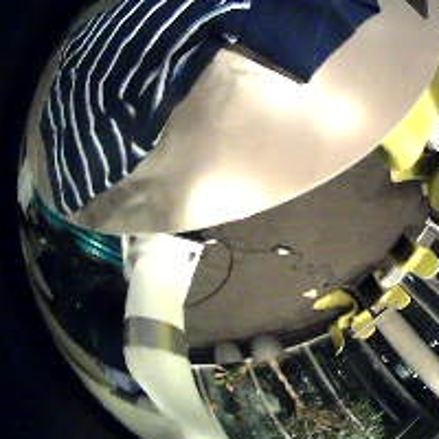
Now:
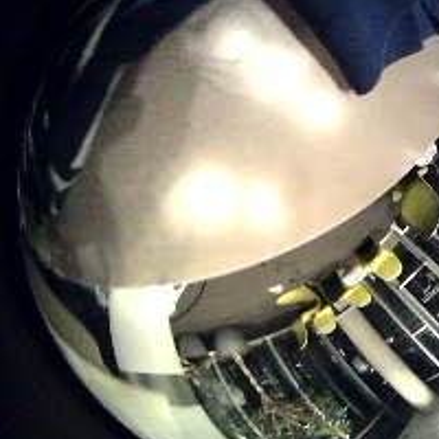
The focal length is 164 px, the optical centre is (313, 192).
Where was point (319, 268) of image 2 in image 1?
[354, 271]
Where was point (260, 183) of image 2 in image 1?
[231, 146]
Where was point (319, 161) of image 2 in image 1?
[272, 128]
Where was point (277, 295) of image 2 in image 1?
[313, 300]
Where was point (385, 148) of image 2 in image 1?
[339, 114]
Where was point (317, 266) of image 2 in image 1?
[352, 268]
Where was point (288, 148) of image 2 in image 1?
[245, 121]
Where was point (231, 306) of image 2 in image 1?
[267, 311]
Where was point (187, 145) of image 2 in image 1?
[185, 126]
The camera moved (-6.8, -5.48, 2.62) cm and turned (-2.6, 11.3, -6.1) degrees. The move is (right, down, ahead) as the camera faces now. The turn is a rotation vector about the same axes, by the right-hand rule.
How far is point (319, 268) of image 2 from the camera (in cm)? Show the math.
Same point in image 1: (354, 271)
Lens distortion: too large to triangulate
Estimated depth ≈ 229.8 cm
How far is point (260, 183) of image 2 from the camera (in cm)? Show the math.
Same point in image 1: (231, 146)
Lens distortion: too large to triangulate
Estimated depth ≈ 9.9 cm
